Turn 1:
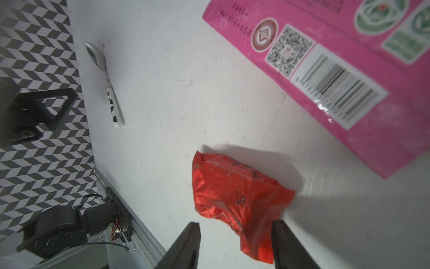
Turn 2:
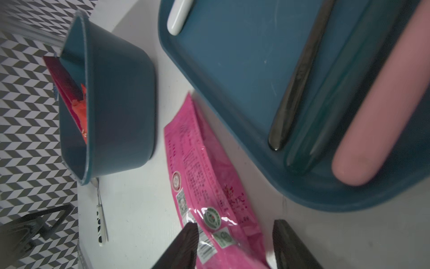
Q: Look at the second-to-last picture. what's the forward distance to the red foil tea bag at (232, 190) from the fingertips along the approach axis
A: roughly 1.2 cm
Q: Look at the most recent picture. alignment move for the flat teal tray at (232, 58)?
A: right by 0.5 cm, up by 8.7 cm
